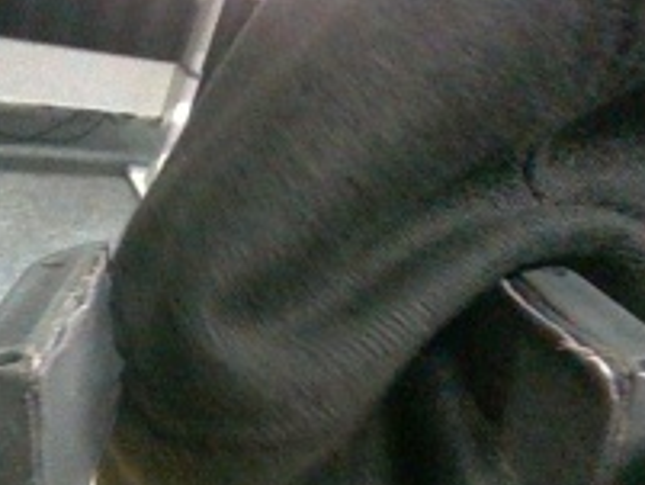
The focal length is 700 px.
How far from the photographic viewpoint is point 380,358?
0.295ft

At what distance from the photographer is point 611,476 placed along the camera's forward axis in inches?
3.04

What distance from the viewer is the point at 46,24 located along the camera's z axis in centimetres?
170.3

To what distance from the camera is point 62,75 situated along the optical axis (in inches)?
61.30

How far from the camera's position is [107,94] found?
164.8 centimetres

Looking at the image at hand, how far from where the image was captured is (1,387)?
6.8 cm

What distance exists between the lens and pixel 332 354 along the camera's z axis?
89 millimetres
